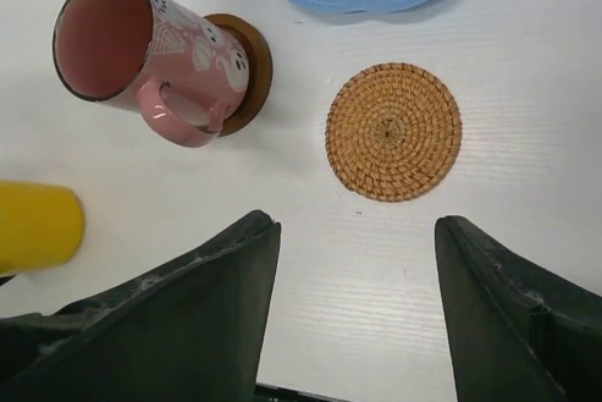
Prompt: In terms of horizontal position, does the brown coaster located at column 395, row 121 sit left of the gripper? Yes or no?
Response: No

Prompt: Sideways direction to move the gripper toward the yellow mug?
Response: Left

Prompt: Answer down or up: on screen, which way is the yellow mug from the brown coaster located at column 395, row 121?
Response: Down

